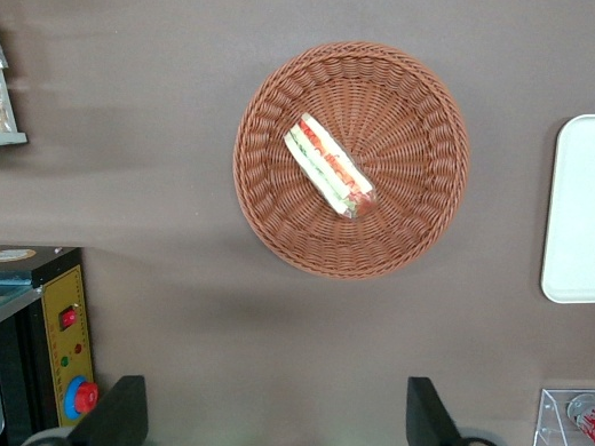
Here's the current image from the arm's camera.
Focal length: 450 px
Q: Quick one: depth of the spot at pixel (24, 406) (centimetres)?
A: 55.4 cm
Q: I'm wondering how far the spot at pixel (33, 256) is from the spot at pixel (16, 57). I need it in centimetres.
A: 26.2 cm
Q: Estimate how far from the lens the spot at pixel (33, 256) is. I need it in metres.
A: 0.589 m
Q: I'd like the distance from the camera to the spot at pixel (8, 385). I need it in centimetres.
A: 55.1 cm
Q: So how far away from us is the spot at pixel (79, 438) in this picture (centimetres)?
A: 11.3 cm
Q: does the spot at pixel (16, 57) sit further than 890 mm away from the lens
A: No
